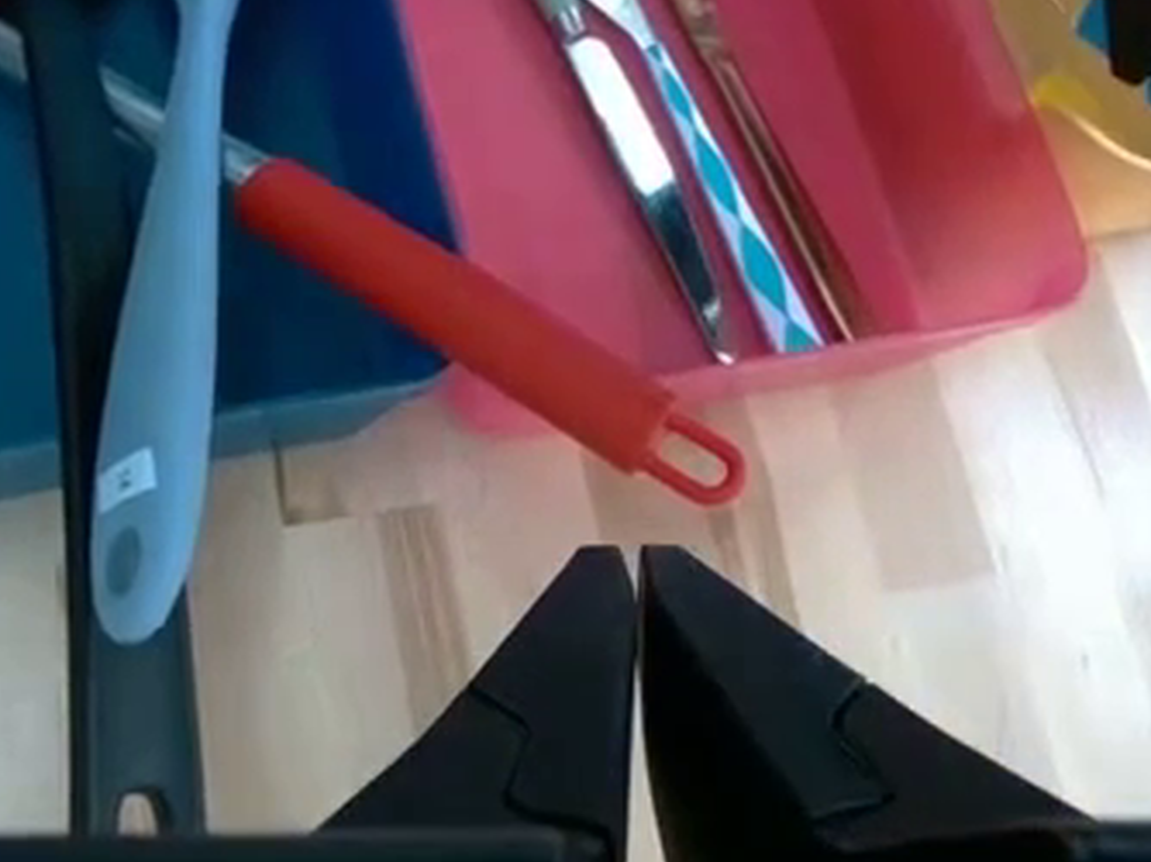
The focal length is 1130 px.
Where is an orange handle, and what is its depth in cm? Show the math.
Position in the image: (387, 263)
Edge pixels: (471, 368), (519, 293)
Apparent size = sqrt((519 - 471)^2 + (368 - 293)^2) = 89 px
Physical size: about 2.0 cm
Depth = focal length * physical size / apparent size = 1130 * 2.0 / 89 = 25.4 cm
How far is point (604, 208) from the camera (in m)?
0.36
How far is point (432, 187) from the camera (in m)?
0.27
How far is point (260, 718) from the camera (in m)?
0.28
